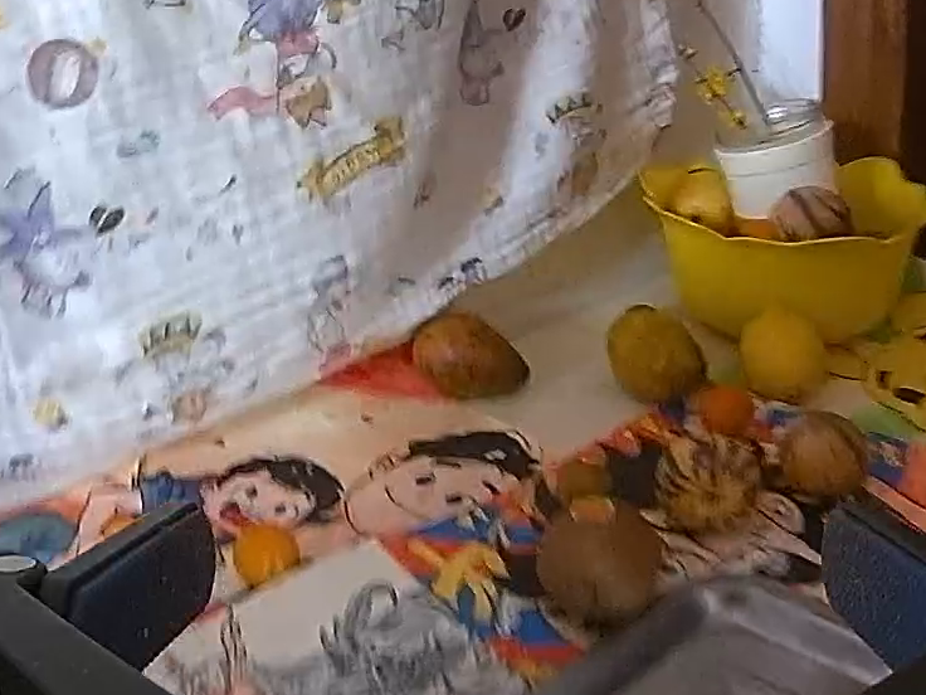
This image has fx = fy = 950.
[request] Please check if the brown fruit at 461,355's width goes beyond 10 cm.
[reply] No
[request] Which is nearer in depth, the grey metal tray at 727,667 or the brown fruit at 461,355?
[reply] The grey metal tray
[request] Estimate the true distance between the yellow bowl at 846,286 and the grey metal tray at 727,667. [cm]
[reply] 29.5 cm
